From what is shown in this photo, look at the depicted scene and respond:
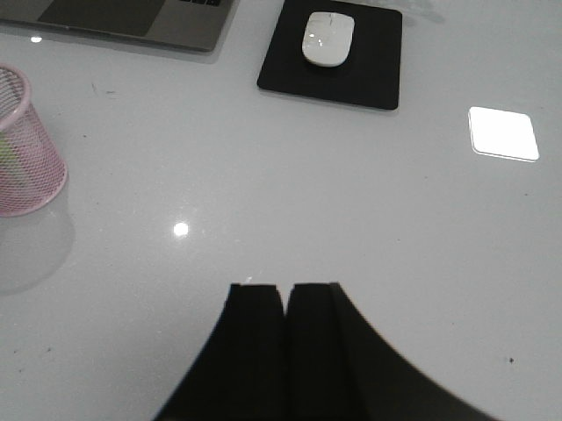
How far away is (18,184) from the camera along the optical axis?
0.359 m

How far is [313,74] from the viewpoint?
518 mm

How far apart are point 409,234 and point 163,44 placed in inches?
14.37

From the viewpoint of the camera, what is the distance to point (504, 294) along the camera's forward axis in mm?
363

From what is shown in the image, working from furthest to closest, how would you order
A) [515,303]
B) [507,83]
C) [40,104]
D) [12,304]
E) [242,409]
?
[507,83], [40,104], [515,303], [12,304], [242,409]

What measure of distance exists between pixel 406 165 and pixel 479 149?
0.283 feet

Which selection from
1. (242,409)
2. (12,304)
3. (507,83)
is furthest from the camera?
(507,83)

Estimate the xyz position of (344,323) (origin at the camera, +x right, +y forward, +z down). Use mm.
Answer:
(15, 95, 27)

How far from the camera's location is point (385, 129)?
473mm

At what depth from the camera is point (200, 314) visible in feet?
1.107

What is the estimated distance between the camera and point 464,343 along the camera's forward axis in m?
0.336

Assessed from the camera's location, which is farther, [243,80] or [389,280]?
[243,80]

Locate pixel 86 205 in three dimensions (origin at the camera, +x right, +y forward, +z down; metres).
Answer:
(-0.172, 0.391, 0.005)

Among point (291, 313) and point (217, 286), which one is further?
point (217, 286)

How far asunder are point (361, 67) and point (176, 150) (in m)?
0.252

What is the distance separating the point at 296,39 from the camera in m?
0.559

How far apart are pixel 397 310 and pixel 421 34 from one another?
404 millimetres

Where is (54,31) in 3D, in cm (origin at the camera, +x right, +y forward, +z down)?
(-27.7, 53.8, -20.9)

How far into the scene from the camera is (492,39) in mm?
589

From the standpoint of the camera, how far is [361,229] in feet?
1.290

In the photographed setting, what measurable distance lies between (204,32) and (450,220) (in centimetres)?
36.7

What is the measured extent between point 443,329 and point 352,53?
35.6 cm
